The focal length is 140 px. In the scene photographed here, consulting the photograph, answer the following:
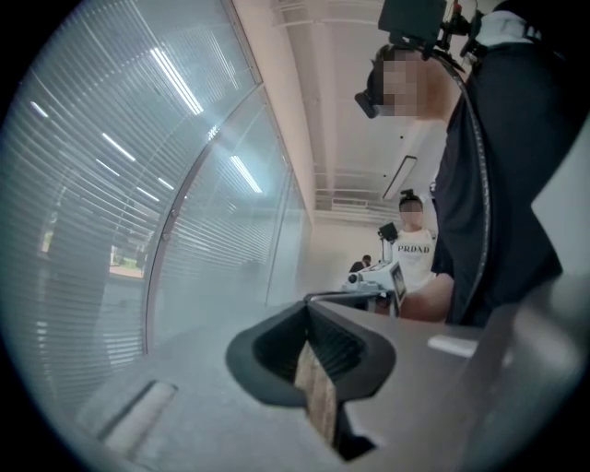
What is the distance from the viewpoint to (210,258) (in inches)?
25.87

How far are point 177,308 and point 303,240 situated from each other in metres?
2.513

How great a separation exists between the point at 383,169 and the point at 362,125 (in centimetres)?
119.5

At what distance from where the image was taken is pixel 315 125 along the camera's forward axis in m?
2.234

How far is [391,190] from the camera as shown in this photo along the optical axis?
246.3 centimetres

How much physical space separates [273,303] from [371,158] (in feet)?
10.659

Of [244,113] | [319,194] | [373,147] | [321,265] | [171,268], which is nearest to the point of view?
[171,268]

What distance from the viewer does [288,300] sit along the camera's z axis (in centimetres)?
204.6

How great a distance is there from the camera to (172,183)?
42.2cm

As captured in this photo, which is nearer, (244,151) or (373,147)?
(244,151)

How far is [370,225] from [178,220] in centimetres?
402.1

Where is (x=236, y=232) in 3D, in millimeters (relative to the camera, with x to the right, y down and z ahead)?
(-402, -3, 862)

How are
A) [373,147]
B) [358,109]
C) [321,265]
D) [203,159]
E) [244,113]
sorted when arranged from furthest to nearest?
[321,265]
[373,147]
[358,109]
[244,113]
[203,159]

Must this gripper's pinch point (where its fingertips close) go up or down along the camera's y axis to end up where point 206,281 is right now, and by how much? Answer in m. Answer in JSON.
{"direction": "down", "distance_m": 0.197}

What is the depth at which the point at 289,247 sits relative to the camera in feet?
6.497

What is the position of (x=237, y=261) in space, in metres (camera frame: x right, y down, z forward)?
(-0.409, 0.190, 0.884)

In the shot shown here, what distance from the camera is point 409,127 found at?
1684mm

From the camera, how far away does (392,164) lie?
2562 mm

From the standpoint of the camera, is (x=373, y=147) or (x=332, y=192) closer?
(x=373, y=147)

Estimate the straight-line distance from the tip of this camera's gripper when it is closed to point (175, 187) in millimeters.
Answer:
637

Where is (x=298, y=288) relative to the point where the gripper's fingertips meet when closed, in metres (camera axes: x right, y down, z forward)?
(-0.008, 1.042, 2.552)

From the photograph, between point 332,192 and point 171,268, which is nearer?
point 171,268

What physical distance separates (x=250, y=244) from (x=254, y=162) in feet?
2.091

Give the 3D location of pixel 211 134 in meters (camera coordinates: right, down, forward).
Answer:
(-0.432, -0.496, 0.542)

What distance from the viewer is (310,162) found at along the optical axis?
9.243 ft

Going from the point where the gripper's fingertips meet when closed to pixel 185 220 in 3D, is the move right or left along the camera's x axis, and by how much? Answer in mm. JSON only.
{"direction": "left", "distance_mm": 491}

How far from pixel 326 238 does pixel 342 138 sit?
238.2 centimetres
